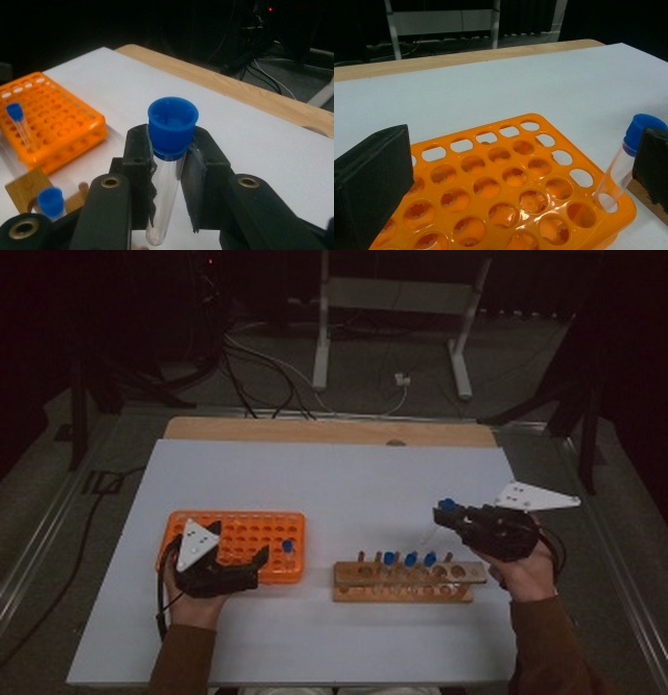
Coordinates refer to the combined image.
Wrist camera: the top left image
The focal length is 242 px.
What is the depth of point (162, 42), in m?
1.673
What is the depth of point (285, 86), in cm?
157.1
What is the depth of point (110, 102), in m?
0.471
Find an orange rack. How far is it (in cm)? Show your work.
Pixel: (51, 118)
Opposite edges: (9, 141), (76, 97)
Size in pixels = sqrt((76 - 9)^2 + (141 - 97)^2) = 80 px
True size: about 12.3 cm
Depth = focal length * true size / size in pixels = 242 * 12.3 / 80 = 37.2 cm
